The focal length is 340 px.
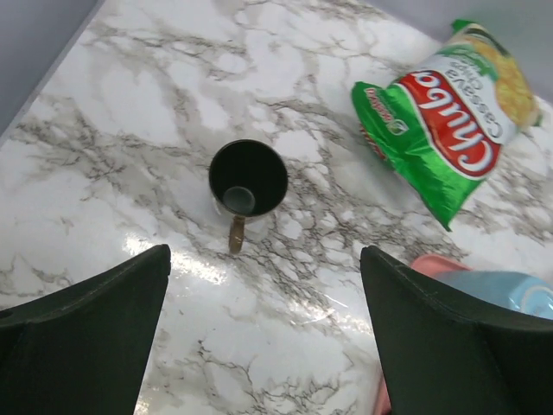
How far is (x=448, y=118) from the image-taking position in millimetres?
330

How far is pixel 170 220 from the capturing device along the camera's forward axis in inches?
13.39

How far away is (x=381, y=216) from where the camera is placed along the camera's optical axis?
397mm

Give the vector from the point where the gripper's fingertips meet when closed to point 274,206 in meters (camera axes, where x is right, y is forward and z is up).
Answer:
(0.003, 0.135, 0.023)

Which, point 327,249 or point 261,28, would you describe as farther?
point 261,28

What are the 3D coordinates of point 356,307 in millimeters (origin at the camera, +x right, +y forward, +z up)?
(84, 364, -103)

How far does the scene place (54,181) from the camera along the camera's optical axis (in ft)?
1.061

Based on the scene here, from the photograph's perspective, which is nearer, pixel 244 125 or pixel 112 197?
pixel 112 197

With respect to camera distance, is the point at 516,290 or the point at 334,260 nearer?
the point at 516,290

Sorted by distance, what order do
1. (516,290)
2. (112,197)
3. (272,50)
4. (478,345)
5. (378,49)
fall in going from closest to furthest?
(478,345)
(516,290)
(112,197)
(272,50)
(378,49)

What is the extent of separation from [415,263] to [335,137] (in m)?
0.174

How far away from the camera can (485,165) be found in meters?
0.336

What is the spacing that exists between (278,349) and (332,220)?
0.147 metres

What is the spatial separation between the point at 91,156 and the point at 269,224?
0.631 ft

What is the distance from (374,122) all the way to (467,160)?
0.099 m

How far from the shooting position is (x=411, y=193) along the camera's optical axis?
414mm

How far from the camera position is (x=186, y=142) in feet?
1.191

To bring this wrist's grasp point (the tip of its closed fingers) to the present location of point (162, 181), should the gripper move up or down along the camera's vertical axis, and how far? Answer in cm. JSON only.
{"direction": "up", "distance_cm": 4.9}

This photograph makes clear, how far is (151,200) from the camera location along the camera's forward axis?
0.341m

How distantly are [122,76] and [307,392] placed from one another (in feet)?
1.251

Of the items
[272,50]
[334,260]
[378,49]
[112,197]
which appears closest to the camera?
[112,197]

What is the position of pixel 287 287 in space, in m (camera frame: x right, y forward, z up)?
(0.009, 0.352, -0.079)

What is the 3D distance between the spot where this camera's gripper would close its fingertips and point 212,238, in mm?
206

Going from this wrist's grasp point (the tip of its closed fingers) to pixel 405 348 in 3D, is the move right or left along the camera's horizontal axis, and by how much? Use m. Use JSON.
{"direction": "right", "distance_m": 0.043}

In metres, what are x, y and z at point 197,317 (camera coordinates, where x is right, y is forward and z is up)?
(-0.078, 0.325, -0.102)

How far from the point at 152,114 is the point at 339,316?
0.293m

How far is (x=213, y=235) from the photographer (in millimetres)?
347
